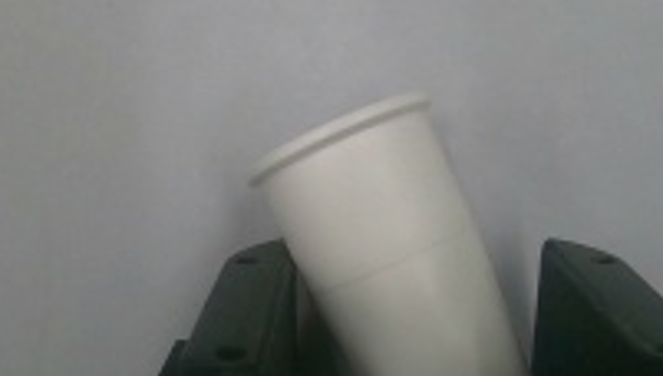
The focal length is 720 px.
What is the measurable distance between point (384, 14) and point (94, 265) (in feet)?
0.20

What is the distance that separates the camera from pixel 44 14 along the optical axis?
11.4cm

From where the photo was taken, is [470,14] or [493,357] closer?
[493,357]

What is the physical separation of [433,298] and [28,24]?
0.251 ft

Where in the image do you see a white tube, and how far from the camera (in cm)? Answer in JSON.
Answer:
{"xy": [433, 338], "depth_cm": 8.4}

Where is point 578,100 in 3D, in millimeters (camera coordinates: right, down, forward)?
(40, -14, 116)

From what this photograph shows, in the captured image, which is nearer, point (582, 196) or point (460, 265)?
point (460, 265)

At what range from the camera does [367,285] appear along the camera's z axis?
0.277 feet

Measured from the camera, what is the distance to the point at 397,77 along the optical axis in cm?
11.6

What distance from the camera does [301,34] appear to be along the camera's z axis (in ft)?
0.38

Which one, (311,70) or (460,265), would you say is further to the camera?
(311,70)

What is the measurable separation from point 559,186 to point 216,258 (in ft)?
0.18

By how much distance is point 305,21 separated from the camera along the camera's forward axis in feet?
0.38

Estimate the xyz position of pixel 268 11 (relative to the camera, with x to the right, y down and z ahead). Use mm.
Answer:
(-10, -27, 116)

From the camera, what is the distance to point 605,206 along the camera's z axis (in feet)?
0.38

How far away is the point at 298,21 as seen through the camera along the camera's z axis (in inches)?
4.56

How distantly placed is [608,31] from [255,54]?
5.7 cm

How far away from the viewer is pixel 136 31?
0.12 m
